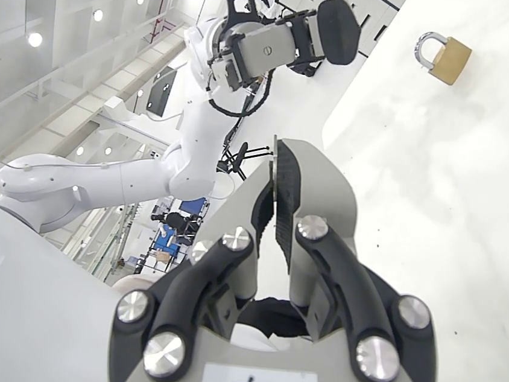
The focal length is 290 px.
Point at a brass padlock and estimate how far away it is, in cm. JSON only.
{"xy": [450, 60], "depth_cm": 31.8}
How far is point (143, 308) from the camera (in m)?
0.07
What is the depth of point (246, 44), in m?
0.27
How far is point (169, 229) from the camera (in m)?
4.56
